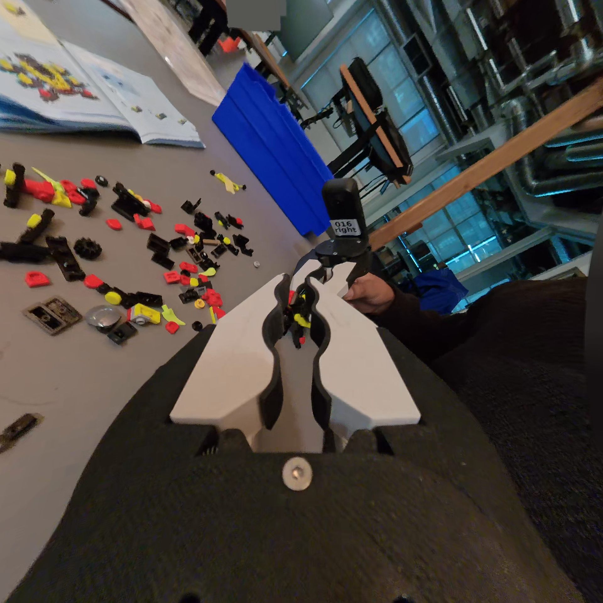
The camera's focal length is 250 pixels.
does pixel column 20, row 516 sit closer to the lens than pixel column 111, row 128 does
Yep.
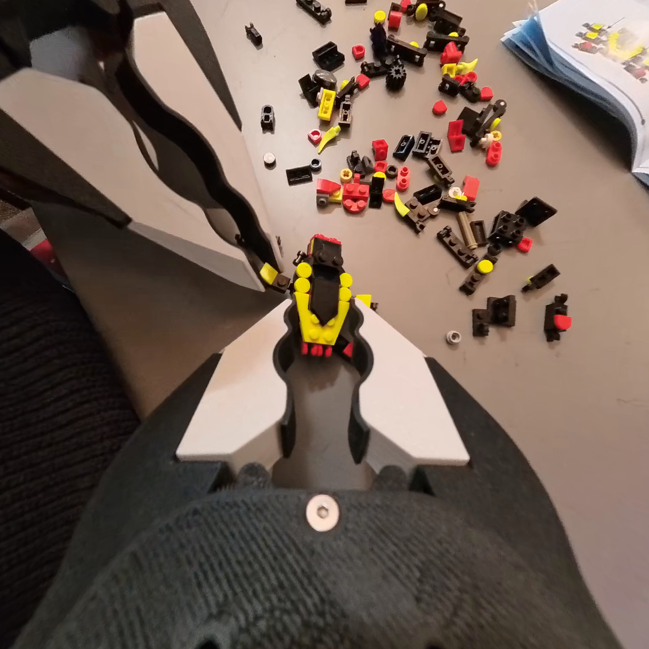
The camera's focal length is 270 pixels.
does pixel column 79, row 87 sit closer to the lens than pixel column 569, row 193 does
Yep.
